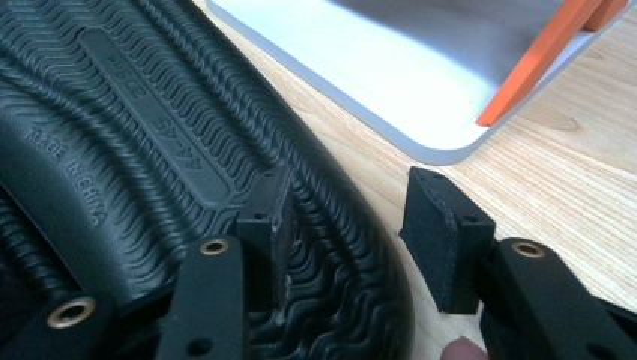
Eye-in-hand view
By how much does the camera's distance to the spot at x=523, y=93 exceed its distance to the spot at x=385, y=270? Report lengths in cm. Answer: About 6 centimeters.
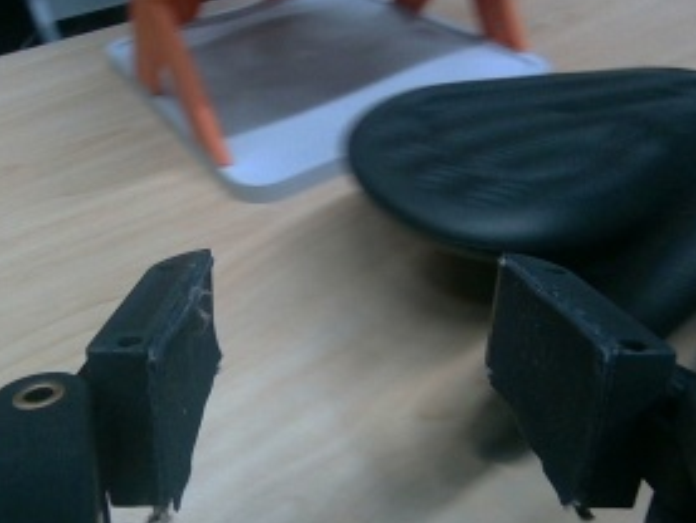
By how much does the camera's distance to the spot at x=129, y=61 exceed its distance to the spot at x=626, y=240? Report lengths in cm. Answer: About 23 centimeters.
